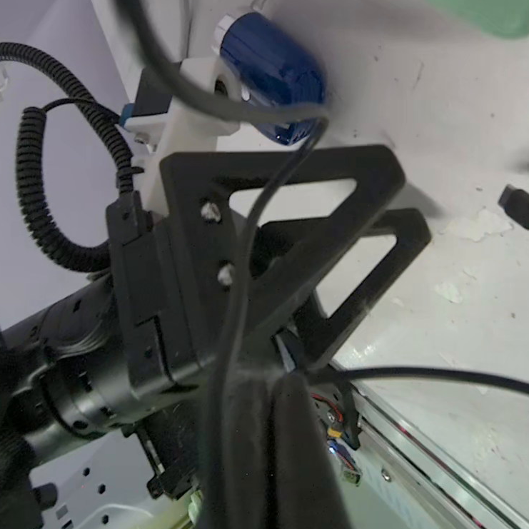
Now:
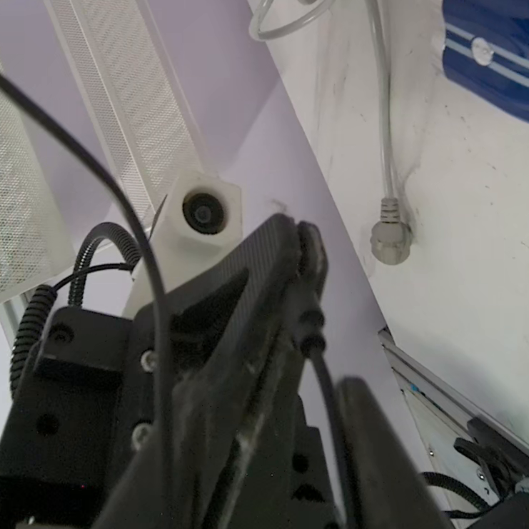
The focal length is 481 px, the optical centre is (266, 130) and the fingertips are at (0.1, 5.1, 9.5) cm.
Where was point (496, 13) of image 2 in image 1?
[254, 67]
